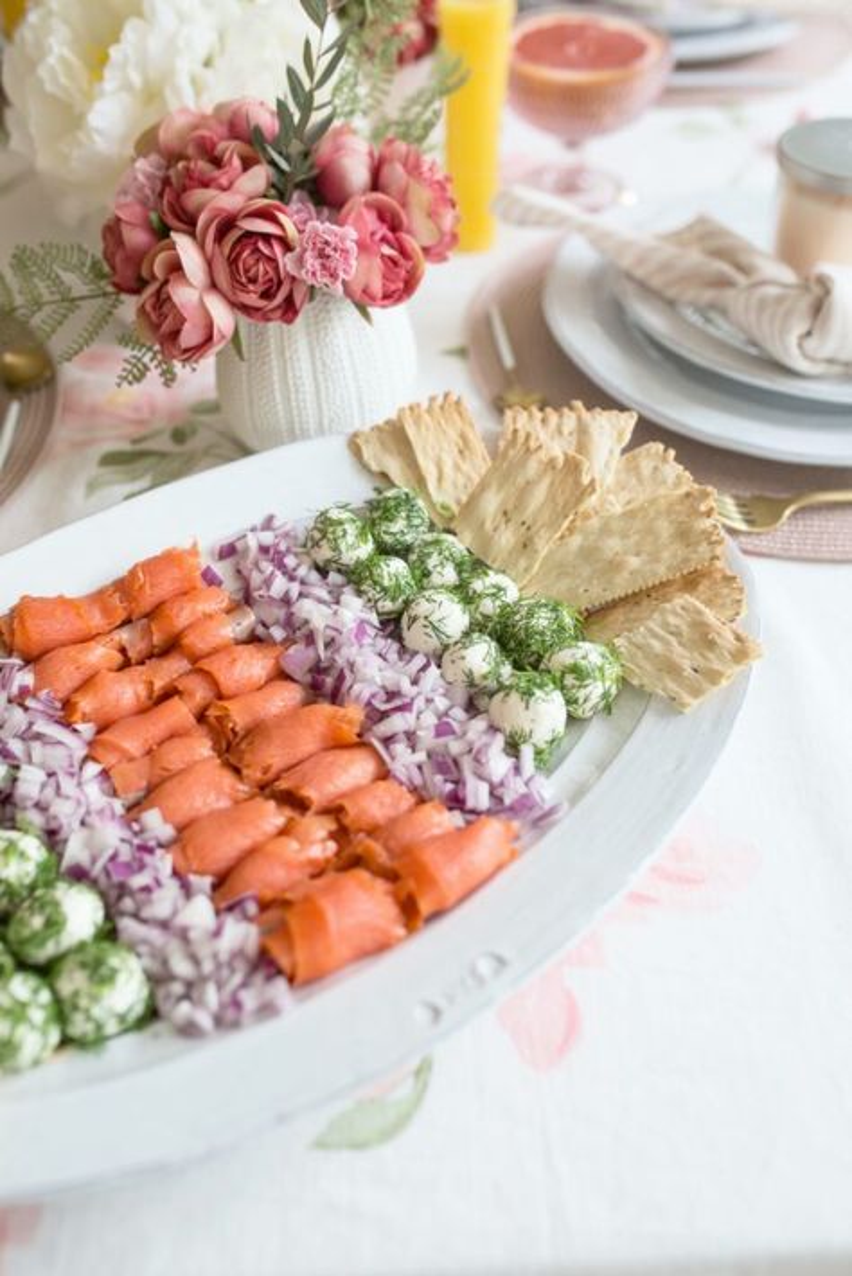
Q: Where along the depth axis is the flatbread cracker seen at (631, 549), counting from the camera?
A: ~84.5cm
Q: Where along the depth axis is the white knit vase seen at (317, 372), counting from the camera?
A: ~91.1cm
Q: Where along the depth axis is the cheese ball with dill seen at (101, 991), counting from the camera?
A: ~67.4cm
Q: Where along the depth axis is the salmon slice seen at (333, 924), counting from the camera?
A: ~69.7cm
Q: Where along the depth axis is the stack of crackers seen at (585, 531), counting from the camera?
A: ~85.2cm
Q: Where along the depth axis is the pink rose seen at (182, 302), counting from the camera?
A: ~83.9cm
